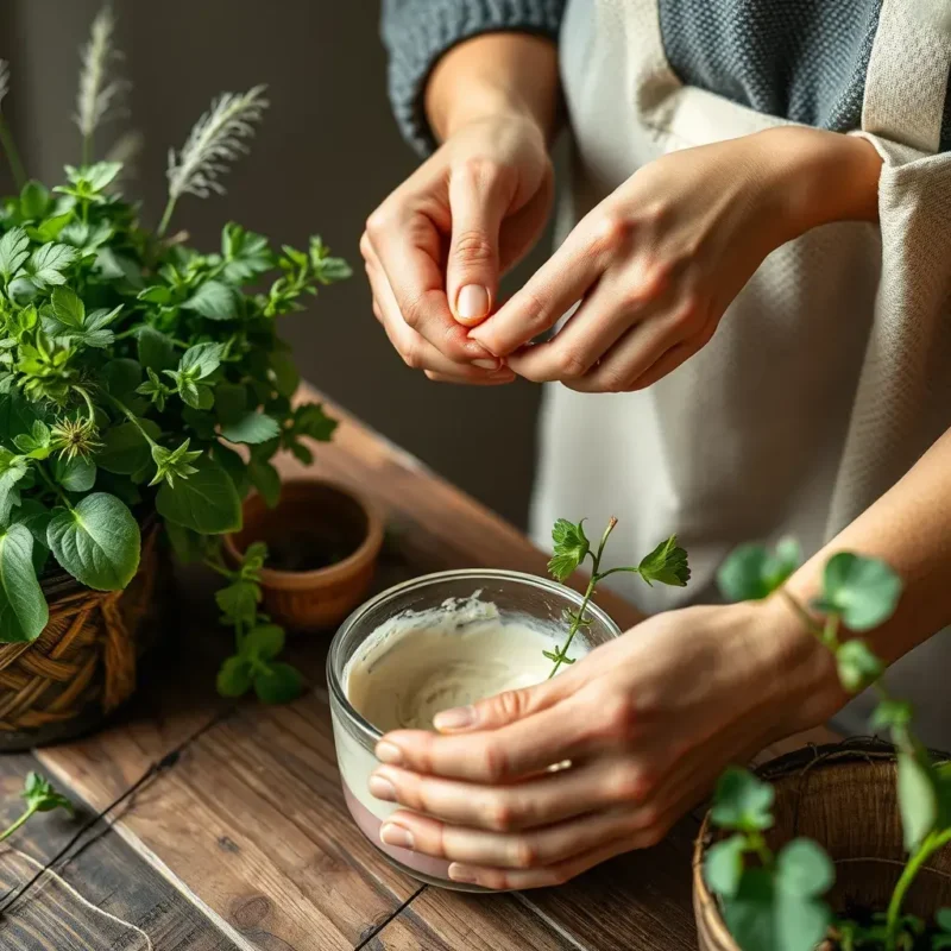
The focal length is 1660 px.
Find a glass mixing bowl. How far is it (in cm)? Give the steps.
Location: (408, 603)
Edge pixels: (346, 800), (510, 572)
Apparent size = sqrt((510 - 346)**2 + (800 - 572)**2) = 281 px
Physical size ~ 12.5 cm
Depth = focal length * physical size / apparent size = 1660 * 12.5 / 281 = 73.8 cm
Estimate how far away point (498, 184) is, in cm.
76.4
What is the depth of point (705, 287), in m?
0.713
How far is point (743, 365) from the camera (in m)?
0.852
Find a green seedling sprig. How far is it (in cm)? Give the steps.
Location: (577, 555)
Edge pixels: (542, 652), (675, 541)
Apparent size = sqrt((675 - 542)**2 + (652 - 541)**2) = 173 px
Physical size ~ 7.0 cm
Depth = focal length * physical size / apparent size = 1660 * 7.0 / 173 = 67.2 cm
